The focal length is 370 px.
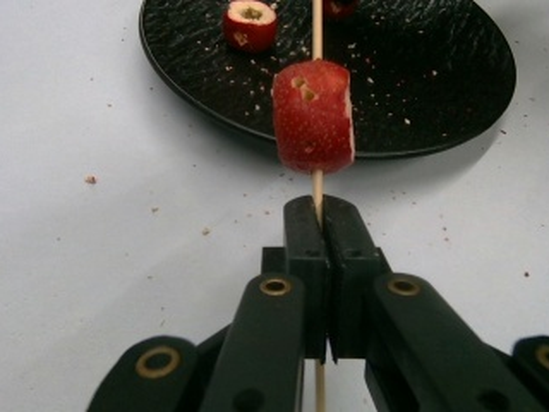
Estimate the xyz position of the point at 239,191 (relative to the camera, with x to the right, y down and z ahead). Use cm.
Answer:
(-1.6, -0.6, 16.5)

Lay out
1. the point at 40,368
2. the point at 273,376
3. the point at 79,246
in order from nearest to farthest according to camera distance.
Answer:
the point at 273,376 < the point at 40,368 < the point at 79,246

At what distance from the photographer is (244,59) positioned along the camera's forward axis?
201 millimetres

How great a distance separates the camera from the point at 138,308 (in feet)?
0.433

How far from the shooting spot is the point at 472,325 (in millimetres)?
139

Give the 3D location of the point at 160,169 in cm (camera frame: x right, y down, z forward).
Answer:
(-5.1, -1.7, 16.8)

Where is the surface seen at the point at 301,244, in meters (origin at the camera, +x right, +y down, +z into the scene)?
(0.006, 0.009, 0.083)

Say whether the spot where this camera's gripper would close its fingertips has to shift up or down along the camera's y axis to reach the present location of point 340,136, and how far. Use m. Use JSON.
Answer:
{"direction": "up", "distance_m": 0.023}

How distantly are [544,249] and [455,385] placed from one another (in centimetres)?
14.8

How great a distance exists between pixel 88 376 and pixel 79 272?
3.8 centimetres

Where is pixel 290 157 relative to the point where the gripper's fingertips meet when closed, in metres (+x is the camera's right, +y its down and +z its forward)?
(-0.007, -0.019, -0.017)

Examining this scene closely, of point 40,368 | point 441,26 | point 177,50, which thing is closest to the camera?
point 40,368

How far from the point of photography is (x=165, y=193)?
6.33 inches

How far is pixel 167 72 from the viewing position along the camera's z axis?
0.170 metres

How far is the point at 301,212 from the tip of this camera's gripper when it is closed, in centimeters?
1.6

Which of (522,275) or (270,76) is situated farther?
(270,76)

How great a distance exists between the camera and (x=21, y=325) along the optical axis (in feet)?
0.410

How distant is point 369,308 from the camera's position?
0.072 meters

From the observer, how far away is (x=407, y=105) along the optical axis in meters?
0.190

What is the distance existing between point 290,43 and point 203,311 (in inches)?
6.31

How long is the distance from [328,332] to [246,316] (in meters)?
0.028

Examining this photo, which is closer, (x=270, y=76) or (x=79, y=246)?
(x=79, y=246)

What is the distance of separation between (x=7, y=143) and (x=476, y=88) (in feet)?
0.761

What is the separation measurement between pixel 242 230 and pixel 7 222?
3.64 inches

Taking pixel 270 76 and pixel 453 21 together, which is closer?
pixel 270 76

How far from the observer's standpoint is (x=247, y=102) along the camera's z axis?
17.5 cm

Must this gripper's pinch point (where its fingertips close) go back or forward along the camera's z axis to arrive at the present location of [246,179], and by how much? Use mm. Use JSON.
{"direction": "forward", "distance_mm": 56}
